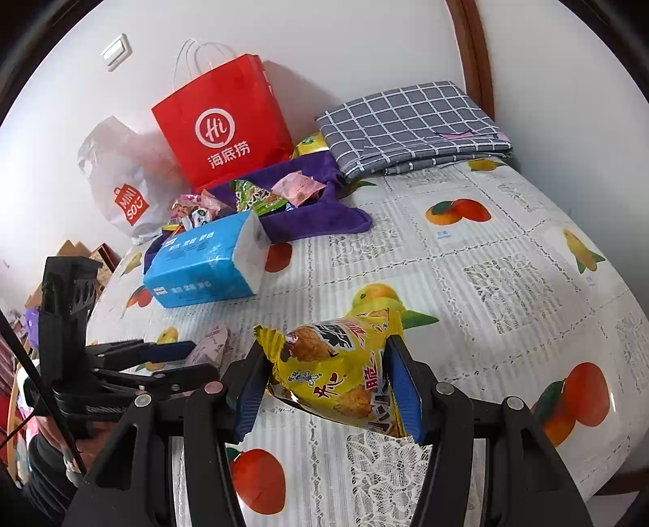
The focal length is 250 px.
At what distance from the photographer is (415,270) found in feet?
0.726

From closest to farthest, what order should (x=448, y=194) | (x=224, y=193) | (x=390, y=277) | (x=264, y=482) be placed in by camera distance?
(x=264, y=482) → (x=390, y=277) → (x=448, y=194) → (x=224, y=193)

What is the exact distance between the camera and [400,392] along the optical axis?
0.284 ft

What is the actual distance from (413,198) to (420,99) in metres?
0.297

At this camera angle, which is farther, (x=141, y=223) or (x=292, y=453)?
(x=141, y=223)

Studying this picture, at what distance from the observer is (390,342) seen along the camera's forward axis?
10.6 centimetres

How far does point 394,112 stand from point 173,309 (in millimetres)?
519

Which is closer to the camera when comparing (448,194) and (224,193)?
(448,194)

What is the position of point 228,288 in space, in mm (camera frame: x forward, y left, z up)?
(252, 108, -14)

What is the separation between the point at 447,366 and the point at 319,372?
0.108 m

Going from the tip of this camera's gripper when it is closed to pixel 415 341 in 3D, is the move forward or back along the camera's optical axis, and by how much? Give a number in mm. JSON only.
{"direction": "forward", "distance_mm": 45}

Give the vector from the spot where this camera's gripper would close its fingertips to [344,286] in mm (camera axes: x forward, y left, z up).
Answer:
(104, -13, 27)

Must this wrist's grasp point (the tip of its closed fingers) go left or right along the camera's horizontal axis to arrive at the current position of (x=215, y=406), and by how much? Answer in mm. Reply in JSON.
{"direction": "left", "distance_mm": 37}

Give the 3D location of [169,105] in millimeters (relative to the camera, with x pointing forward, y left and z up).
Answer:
(325, 311, 332)

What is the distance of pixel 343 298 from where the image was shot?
224 millimetres

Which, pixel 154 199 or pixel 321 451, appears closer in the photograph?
pixel 321 451

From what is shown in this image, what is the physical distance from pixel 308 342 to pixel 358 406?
0.035 meters

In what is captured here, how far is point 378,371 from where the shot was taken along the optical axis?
0.100 meters

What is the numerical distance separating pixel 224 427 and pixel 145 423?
0.084 feet

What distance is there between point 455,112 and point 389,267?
1.345 feet

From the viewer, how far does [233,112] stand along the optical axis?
36.3cm

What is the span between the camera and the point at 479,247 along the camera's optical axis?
216mm

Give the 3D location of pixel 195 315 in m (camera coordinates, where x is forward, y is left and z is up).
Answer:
(0.262, 0.157, -0.047)

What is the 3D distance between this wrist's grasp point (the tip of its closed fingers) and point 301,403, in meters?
0.042

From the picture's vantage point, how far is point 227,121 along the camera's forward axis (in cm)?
37.5

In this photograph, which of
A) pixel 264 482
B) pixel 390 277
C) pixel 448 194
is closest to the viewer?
pixel 264 482

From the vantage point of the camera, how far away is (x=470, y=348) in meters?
0.155
